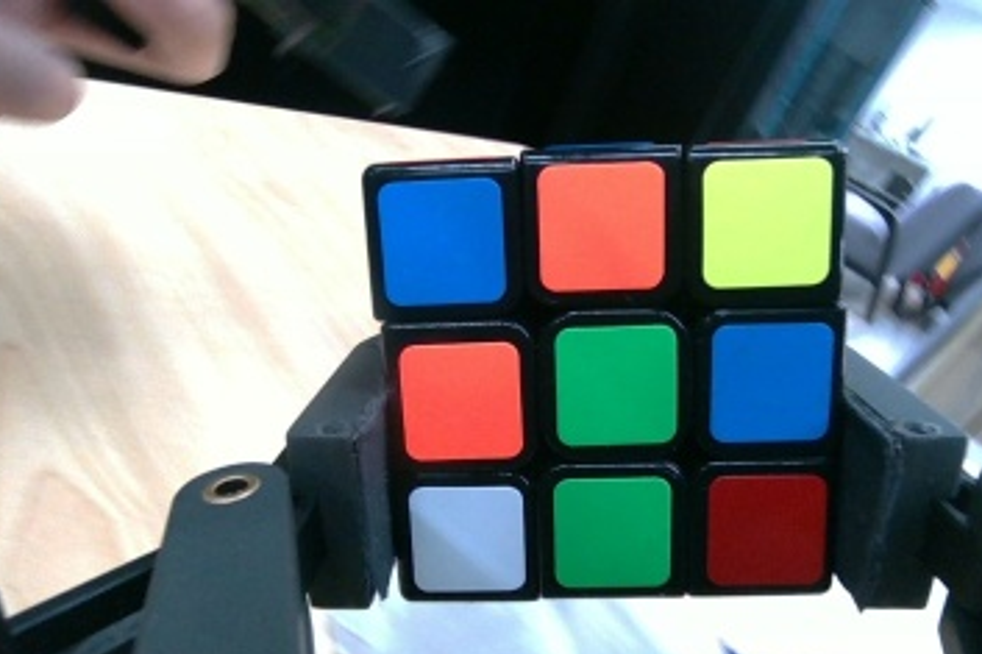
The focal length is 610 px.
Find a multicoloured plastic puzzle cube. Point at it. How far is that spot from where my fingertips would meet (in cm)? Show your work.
Where the fingertips would meet: pixel (593, 369), depth: about 11.2 cm
Multicoloured plastic puzzle cube: pixel (607, 276), depth: about 7.5 cm
Ahead = object depth - fingertip depth = 7.5 - 11.2 = -3.7 cm
Right of the fingertips: about -0.1 cm
Down from the fingertips: about -1.4 cm
Total distance = sqrt(ahead^2 + right^2 + down^2) = sqrt((-3.7)^2 + (-0.1)^2 + (-1.4)^2) = 4.0 cm
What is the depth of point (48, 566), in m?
0.148
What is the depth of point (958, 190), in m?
2.845
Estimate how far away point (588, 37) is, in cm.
139.9
